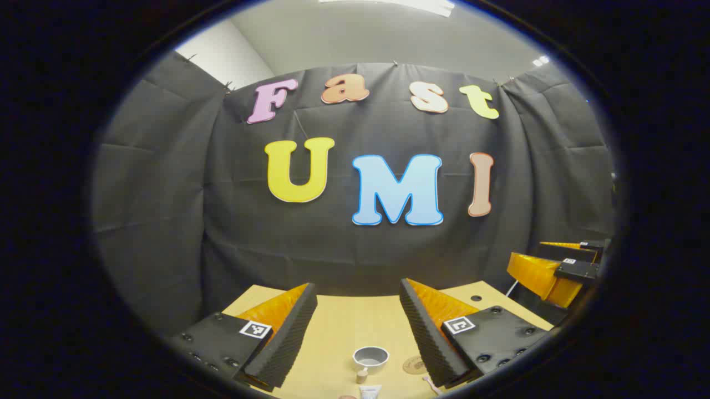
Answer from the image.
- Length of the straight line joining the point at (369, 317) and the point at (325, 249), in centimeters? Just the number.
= 40.3
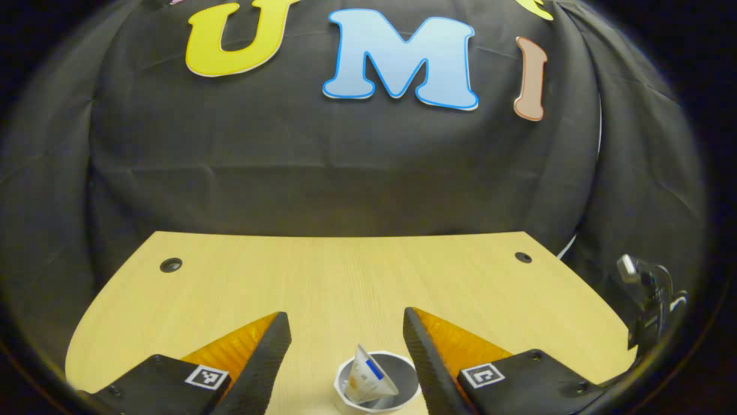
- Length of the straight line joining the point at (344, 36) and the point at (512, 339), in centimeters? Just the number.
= 86.2
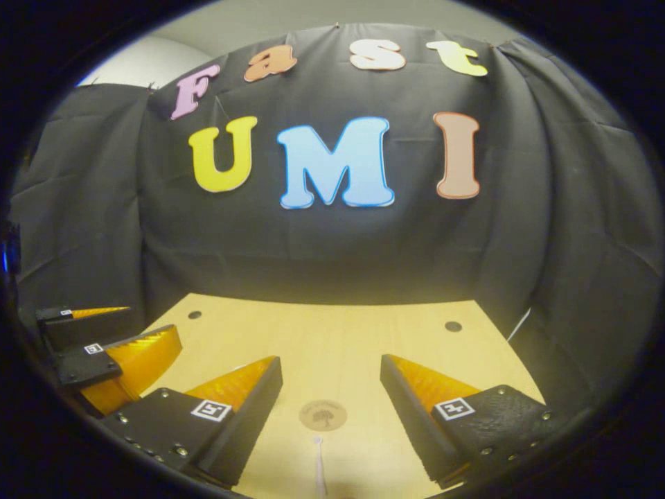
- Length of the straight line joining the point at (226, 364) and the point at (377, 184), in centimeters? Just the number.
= 64.8
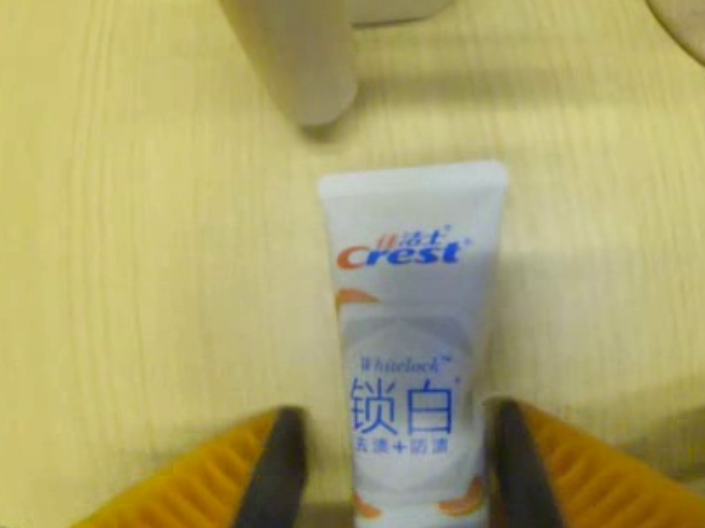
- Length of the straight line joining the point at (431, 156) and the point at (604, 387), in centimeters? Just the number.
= 10.2
